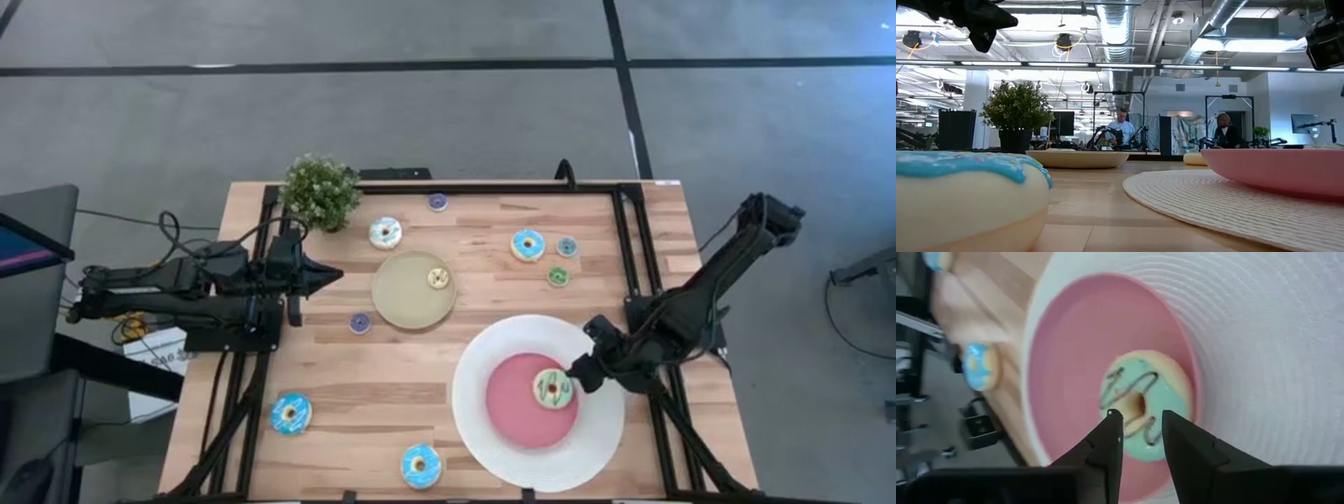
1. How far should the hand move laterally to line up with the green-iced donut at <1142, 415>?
Right: 6 millimetres
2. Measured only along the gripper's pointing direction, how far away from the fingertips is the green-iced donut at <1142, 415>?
About 51 millimetres
